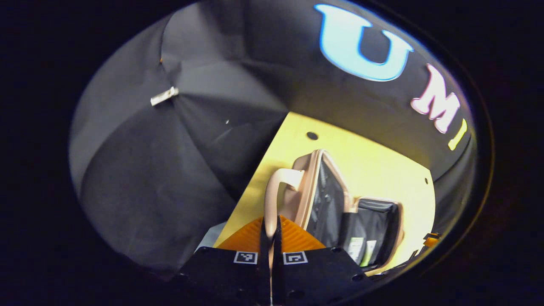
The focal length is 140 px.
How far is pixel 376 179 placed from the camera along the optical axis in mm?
414

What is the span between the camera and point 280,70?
0.387 metres

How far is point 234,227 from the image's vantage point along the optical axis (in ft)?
0.862

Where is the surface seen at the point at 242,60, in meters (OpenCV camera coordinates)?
(-0.103, -0.375, 0.360)

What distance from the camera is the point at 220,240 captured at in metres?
0.232

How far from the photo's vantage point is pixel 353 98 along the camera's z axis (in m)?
0.387

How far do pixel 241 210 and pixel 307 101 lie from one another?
19.56 inches

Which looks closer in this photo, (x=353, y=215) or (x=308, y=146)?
(x=353, y=215)

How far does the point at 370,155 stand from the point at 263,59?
2.011ft

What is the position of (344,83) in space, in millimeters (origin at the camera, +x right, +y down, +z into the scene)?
(243, -273, 349)

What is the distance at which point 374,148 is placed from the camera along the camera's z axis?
1.706ft

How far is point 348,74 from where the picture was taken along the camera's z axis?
30.5 centimetres

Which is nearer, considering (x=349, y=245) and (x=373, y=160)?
(x=349, y=245)

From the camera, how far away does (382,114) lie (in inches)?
14.69

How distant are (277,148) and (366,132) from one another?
422 mm

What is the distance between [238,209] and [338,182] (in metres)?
0.259
